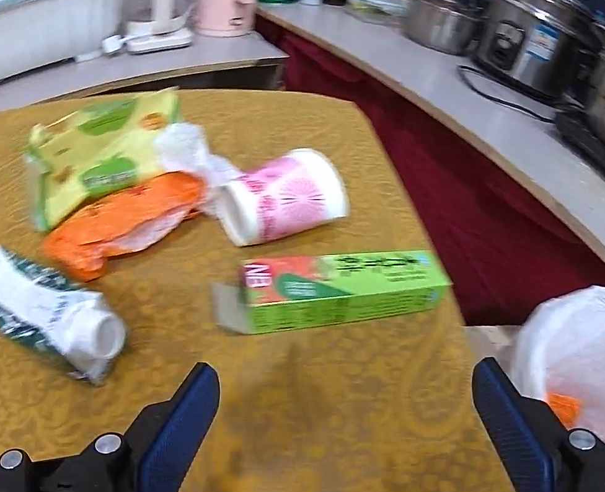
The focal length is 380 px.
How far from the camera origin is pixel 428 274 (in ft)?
0.896

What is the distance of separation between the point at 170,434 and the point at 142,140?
11.01 inches

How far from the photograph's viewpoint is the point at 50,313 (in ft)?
0.645

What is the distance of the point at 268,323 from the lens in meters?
0.246

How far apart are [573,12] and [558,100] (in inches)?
8.65

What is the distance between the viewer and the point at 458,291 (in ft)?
2.299

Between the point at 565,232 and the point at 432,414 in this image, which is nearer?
the point at 432,414

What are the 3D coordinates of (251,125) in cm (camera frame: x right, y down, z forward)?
(-6.2, -14.3, 43.9)

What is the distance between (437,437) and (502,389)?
0.508 feet

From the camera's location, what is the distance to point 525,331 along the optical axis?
0.260 metres

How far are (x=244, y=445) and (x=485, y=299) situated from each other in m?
0.587

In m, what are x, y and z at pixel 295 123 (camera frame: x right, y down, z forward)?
(-0.011, -0.152, 0.457)

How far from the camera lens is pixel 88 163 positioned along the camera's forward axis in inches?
11.42

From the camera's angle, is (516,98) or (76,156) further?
(516,98)

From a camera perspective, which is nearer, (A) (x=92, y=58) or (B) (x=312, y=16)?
(A) (x=92, y=58)

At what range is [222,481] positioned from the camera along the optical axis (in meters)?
0.182

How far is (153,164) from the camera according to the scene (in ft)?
0.992

